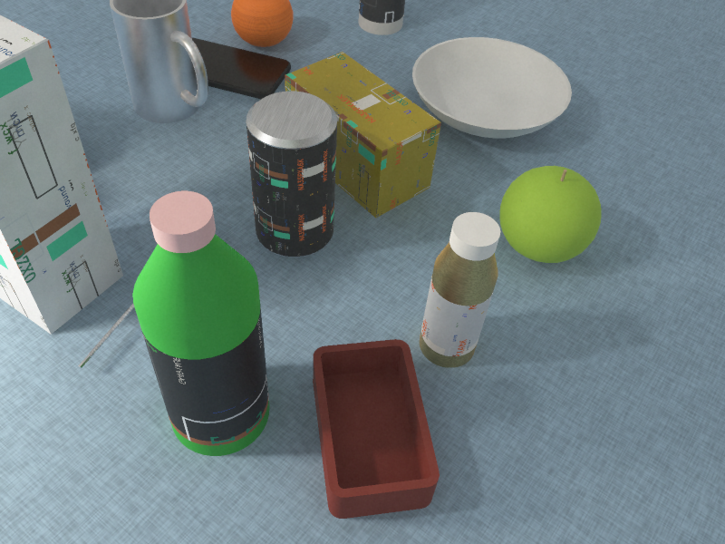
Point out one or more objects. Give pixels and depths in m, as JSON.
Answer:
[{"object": "bottle", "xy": [460, 291], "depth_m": 0.449}, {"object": "tray", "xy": [372, 429], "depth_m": 0.475}, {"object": "bowl", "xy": [491, 86], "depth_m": 0.747}, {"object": "box", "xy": [372, 132], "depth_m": 0.570}]

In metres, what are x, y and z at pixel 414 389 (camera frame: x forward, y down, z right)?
(0.463, 0.078, 0.035)

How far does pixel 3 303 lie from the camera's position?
0.53 metres

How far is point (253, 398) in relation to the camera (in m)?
0.43

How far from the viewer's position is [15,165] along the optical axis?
1.370ft

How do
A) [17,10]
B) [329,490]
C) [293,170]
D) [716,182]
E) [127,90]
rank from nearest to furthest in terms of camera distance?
[329,490], [293,170], [716,182], [127,90], [17,10]

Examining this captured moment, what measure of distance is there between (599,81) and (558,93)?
9.8 centimetres

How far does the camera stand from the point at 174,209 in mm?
337

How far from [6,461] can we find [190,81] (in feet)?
1.25

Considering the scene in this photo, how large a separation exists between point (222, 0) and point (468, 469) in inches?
25.28

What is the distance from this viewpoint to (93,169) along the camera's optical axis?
0.63m

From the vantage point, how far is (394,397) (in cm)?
49.2

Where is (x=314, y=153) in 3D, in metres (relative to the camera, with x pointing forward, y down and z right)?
(0.496, -0.084, -0.035)

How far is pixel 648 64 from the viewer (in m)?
0.80

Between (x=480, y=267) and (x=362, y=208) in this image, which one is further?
(x=362, y=208)

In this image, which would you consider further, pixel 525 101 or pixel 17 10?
pixel 17 10

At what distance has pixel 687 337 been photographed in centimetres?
54.5

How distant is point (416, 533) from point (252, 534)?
0.10 m
